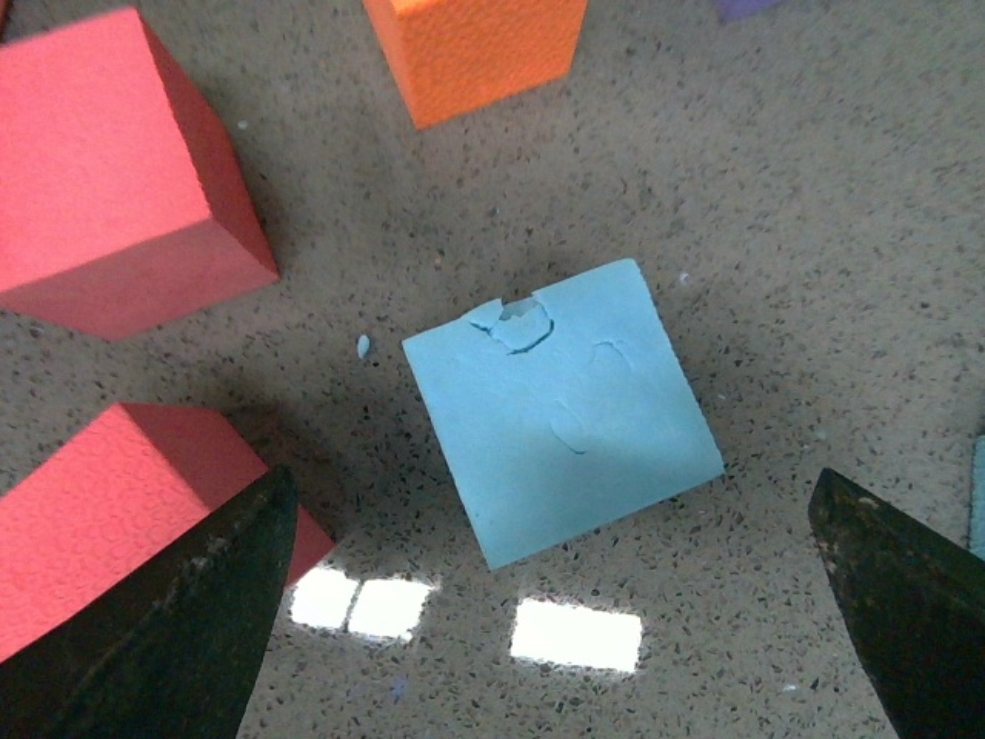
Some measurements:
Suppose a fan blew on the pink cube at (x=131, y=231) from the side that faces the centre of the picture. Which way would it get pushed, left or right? left
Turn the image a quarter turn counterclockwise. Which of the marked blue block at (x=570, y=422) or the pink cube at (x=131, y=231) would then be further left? the pink cube
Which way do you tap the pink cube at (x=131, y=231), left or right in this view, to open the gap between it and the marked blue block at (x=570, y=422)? left
